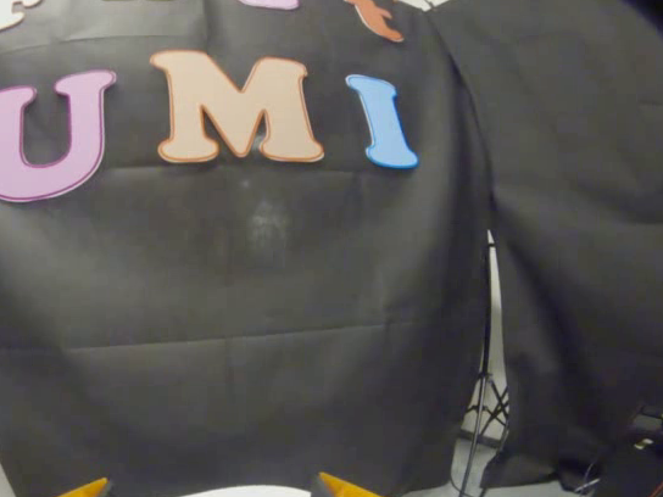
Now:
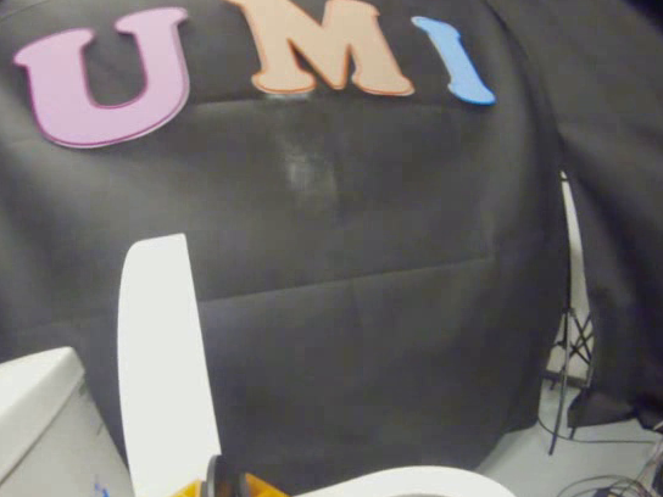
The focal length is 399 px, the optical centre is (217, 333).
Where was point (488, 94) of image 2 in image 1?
[410, 157]
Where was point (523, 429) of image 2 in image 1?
[432, 487]
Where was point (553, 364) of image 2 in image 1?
[468, 426]
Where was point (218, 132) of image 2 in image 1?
[125, 195]
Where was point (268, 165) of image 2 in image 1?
[163, 229]
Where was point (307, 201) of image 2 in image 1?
[197, 264]
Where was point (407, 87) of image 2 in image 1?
[317, 152]
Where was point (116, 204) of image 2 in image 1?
[31, 255]
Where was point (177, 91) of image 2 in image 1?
[92, 156]
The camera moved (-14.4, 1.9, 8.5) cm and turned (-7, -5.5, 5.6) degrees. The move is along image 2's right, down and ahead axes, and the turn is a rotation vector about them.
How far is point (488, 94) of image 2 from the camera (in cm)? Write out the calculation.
Match in image 1: (410, 157)
Lens distortion: too large to triangulate
Depth by eye ≈ 59.1 cm
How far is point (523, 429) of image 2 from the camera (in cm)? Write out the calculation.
Match in image 1: (432, 487)
Lens distortion: too large to triangulate
Depth by eye ≈ 96.2 cm
